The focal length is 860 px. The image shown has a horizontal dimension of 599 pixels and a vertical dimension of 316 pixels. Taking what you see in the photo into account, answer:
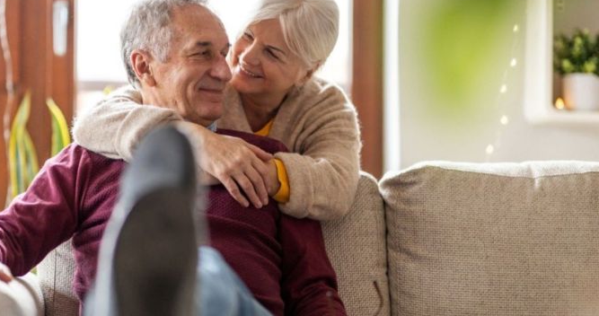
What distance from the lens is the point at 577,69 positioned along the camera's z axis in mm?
3408

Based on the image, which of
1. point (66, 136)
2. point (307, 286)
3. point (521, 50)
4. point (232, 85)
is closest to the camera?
point (307, 286)

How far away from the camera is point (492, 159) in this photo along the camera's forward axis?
343 centimetres

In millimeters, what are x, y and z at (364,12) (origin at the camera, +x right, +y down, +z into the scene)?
(270, -609, 3581)

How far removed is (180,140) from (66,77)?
8.41 feet

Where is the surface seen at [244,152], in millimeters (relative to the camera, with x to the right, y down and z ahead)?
(-108, -12, 1690)

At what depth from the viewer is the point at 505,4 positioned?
341 centimetres

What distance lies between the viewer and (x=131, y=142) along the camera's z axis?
1.66 m

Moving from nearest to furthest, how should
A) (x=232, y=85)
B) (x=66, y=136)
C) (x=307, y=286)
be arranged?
(x=307, y=286)
(x=232, y=85)
(x=66, y=136)

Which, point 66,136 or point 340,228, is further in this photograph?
point 66,136

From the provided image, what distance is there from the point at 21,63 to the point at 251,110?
173 cm

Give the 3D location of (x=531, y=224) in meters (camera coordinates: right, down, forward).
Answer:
(0.52, 0.15, 1.91)

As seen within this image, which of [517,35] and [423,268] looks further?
[517,35]

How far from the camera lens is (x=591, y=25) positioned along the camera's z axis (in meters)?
3.53

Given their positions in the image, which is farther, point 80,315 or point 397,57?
point 397,57

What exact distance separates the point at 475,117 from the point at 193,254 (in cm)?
255

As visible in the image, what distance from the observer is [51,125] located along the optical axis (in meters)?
3.43

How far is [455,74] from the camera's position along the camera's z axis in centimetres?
340

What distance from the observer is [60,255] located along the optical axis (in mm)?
1810

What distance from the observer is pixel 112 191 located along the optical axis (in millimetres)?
1725

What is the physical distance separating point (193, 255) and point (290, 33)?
107cm

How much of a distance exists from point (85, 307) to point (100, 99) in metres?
0.48

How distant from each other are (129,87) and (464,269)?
850mm
